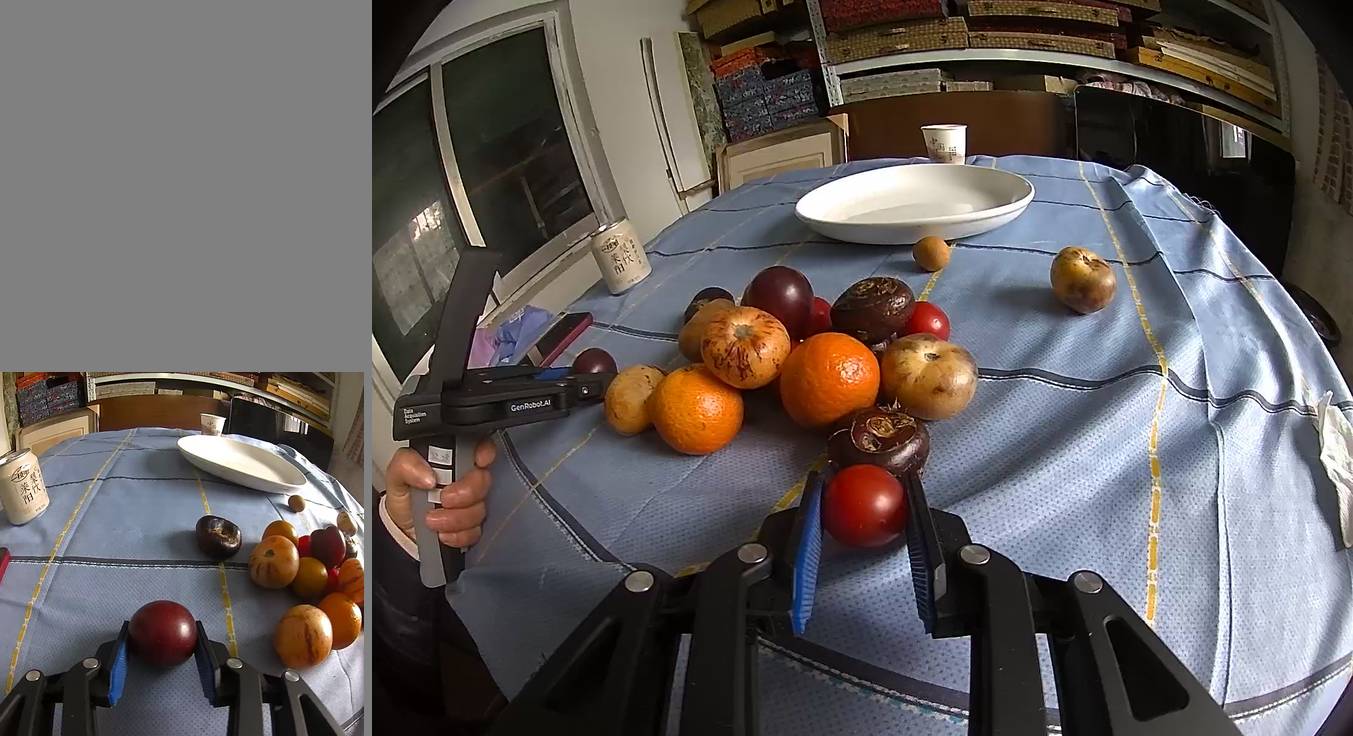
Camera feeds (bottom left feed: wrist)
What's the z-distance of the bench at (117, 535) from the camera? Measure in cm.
~19 cm
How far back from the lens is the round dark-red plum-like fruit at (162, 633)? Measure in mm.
~94 mm
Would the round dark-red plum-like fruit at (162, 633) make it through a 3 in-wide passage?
yes
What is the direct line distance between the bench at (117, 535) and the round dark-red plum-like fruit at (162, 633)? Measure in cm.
~12 cm
